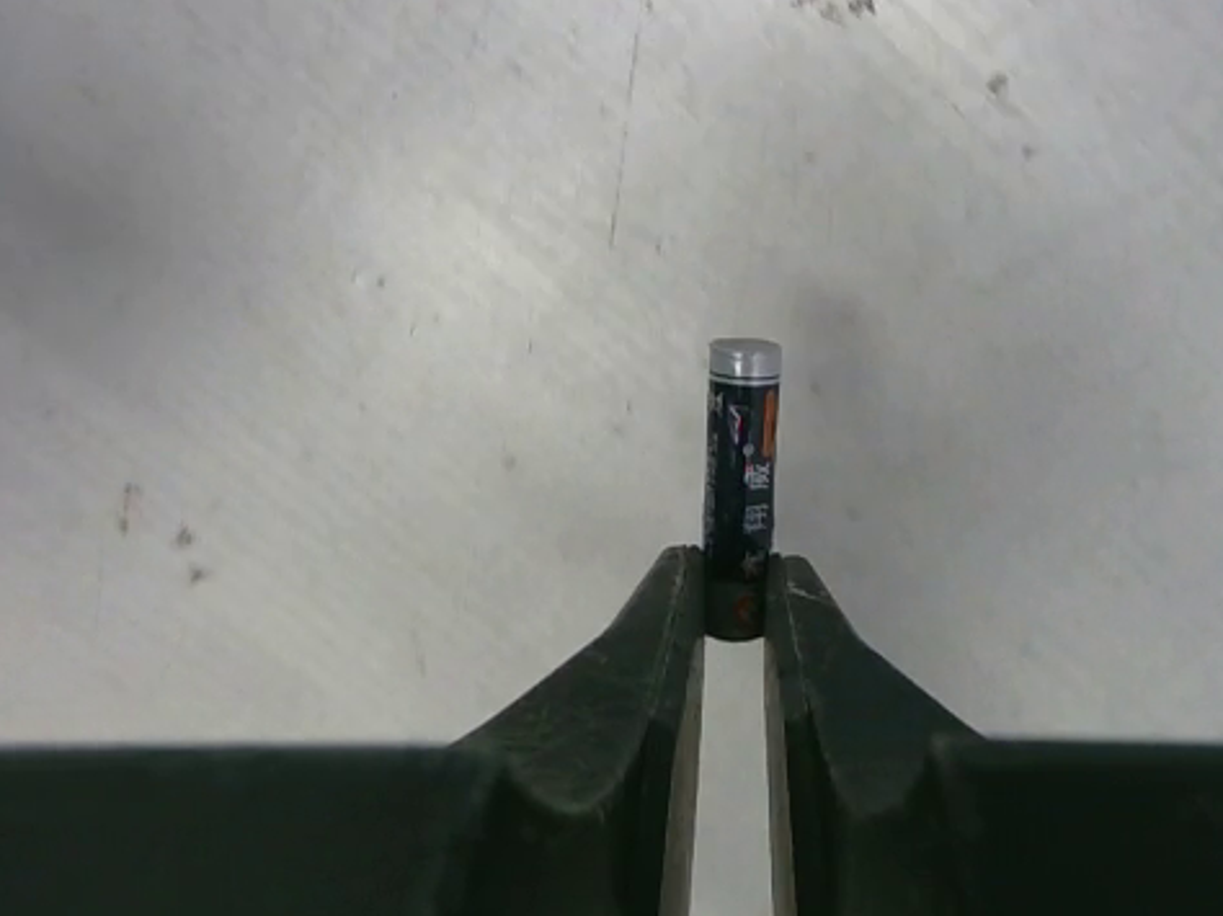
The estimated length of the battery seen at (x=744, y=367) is 4cm.
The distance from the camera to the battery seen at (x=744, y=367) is 13cm.
